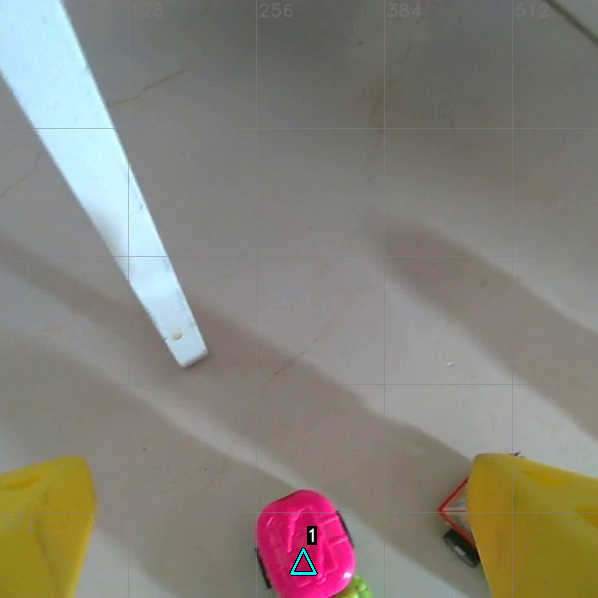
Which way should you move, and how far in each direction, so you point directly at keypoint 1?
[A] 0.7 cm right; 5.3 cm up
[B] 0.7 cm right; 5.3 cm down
[B]
